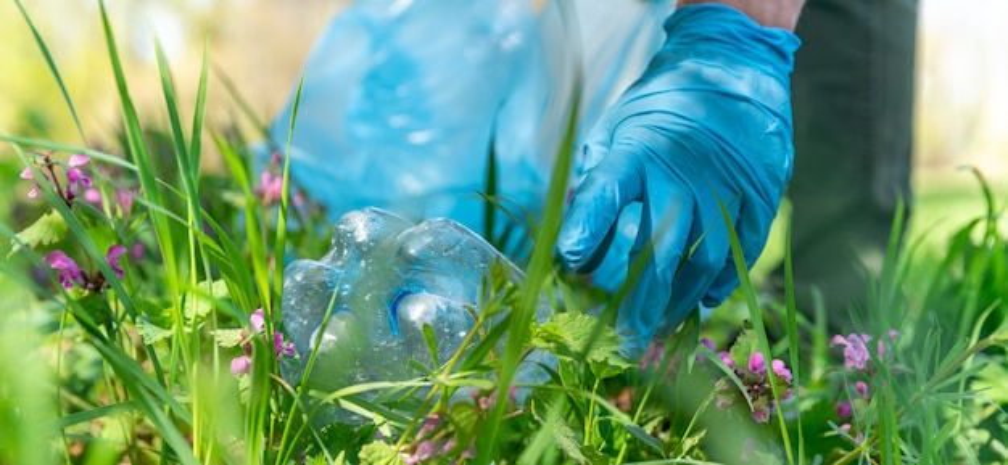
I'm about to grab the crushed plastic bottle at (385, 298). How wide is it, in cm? 10.2
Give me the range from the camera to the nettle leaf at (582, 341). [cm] 71.9
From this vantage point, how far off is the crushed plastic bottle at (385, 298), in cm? 78.5
